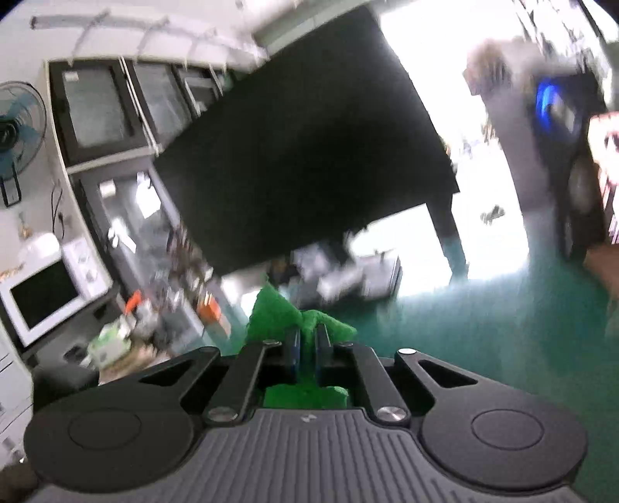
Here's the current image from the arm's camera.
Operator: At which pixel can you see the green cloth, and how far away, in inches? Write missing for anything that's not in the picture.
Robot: (279, 313), 5.4 in
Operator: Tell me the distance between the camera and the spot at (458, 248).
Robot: 18.4 in
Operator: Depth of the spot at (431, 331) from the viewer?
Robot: 12.0 in
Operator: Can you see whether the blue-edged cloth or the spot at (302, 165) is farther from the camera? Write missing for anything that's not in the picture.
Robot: missing
